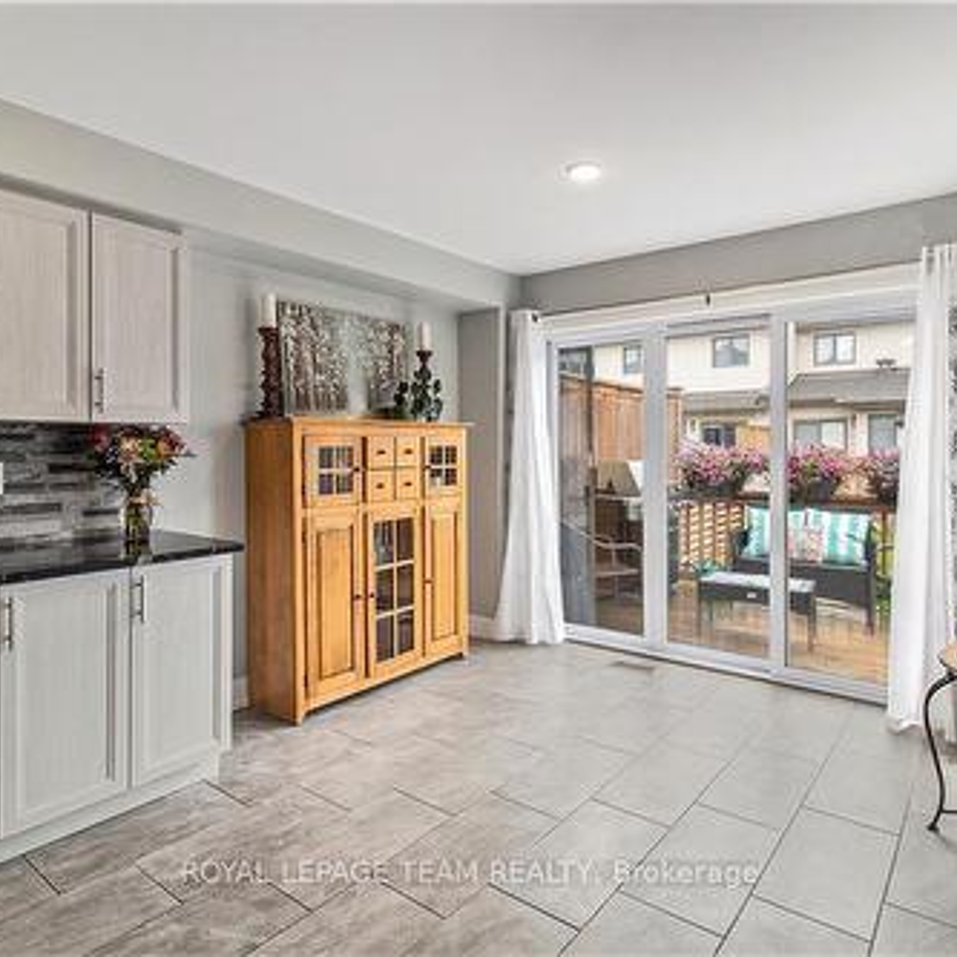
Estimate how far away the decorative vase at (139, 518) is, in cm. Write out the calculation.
Edge pixels: (142, 489), (139, 547)
Physical span ≈ 24.3 cm
Apparent span = √((142 - 139)² + (547 - 489)²) = 58 px
Focal length ≈ 700 px
Depth = focal length · physical span / apparent span = 700 · 24.3 / 58 = 293.3 cm
